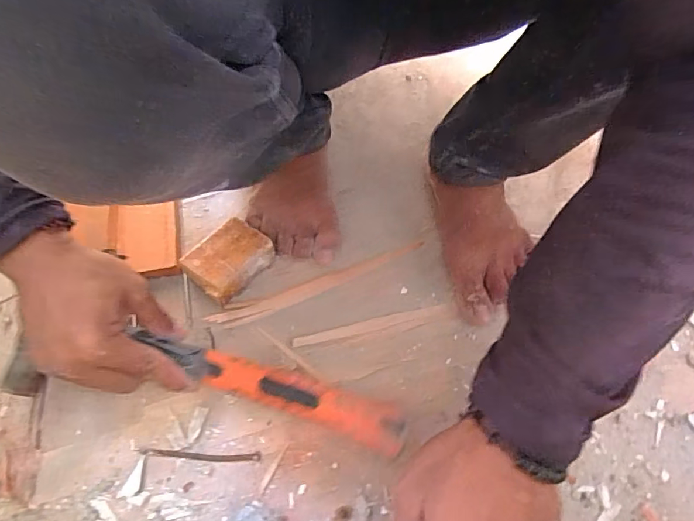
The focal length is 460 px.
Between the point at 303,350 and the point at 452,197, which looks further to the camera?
the point at 452,197

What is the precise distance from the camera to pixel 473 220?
446 millimetres

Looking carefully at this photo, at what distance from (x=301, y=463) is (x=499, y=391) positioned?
0.628ft

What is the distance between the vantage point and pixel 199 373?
35.4 centimetres

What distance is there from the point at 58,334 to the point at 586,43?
1.366ft

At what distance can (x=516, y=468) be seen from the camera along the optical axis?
0.815 feet

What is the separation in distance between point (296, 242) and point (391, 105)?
25.0 centimetres

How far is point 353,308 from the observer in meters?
0.444

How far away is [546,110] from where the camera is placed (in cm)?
36.5

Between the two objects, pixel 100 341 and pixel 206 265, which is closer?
pixel 100 341

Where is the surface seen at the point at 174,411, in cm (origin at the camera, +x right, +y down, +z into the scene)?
(-14.4, 12.6, 38.5)

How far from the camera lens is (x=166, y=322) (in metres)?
0.371

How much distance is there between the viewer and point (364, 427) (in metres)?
0.340

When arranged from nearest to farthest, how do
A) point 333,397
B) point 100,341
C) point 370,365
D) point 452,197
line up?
1. point 100,341
2. point 333,397
3. point 370,365
4. point 452,197

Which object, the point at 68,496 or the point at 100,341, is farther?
the point at 68,496

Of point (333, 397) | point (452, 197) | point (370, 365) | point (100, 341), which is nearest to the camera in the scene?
point (100, 341)

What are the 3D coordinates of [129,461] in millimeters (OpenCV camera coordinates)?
(-175, 161, 371)

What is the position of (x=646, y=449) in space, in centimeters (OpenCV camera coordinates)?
(24.7, 15.5, 38.0)

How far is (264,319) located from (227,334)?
37 mm

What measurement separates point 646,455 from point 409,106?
1.470 ft

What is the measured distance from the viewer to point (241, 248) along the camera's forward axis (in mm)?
434

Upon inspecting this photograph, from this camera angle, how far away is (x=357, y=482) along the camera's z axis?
0.364m

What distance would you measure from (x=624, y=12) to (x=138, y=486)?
1.592ft
